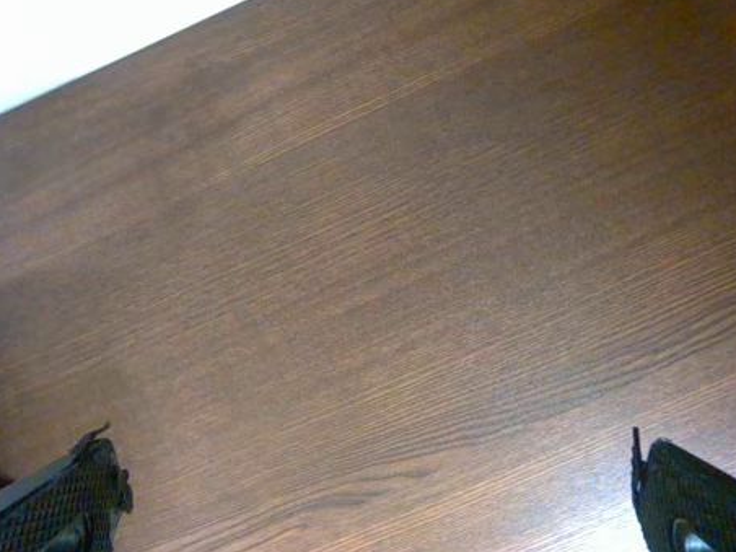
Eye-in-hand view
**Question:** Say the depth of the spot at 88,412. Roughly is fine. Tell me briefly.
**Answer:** Roughly 0.42 meters from the viewpoint.

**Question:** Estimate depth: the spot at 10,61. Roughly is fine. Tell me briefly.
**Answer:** 0.43 meters or so.

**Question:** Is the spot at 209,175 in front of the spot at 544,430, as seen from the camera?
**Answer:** Nope

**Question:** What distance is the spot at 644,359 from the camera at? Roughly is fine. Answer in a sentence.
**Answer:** I'd estimate 0.37 meters.

